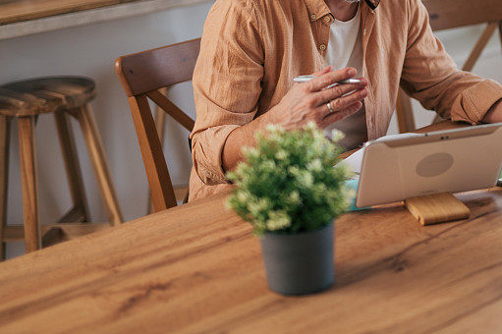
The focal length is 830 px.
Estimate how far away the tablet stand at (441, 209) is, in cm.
125.4
